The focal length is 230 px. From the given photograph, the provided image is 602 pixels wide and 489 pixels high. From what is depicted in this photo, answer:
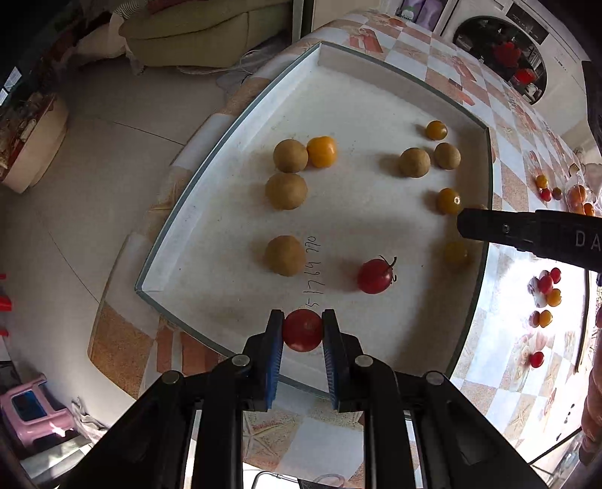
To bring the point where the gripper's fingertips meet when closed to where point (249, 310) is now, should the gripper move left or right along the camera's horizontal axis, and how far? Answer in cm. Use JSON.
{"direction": "left", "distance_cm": 3.6}

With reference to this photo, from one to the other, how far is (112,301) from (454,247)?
285mm

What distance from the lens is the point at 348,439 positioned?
5.41 inches

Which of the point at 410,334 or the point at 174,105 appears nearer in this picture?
the point at 410,334

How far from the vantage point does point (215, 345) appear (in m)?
0.118

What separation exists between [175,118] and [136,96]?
20.39 inches

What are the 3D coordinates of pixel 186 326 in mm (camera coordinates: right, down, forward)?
(-68, 41, 119)

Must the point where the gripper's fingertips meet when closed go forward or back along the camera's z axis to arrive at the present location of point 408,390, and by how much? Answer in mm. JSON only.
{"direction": "back", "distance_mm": 67}

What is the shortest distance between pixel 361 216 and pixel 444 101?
178mm

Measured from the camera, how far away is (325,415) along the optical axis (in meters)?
0.142

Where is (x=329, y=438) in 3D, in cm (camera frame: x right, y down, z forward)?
(2.0, 13.9, 13.7)

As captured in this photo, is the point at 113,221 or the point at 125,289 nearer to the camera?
the point at 125,289

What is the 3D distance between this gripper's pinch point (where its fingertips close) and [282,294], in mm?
29

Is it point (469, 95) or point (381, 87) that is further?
point (469, 95)

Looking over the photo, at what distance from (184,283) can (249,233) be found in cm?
6.0

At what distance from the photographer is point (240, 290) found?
153mm

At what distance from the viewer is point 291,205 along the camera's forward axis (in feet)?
0.474

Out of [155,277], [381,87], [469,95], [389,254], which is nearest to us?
[155,277]

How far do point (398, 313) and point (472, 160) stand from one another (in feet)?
0.628

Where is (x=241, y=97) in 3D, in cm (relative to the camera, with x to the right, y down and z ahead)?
(-6.1, -15.9, 18.7)

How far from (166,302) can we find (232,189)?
97 millimetres

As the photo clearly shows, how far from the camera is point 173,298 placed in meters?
0.149

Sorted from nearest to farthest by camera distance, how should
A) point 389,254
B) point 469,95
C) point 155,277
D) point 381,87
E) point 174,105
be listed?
point 155,277 → point 389,254 → point 381,87 → point 469,95 → point 174,105

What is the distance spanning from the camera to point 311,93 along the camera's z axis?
191 mm

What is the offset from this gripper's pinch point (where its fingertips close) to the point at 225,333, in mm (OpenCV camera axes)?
(-53, 18, 16)

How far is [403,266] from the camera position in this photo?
163mm

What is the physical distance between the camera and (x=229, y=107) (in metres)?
0.184
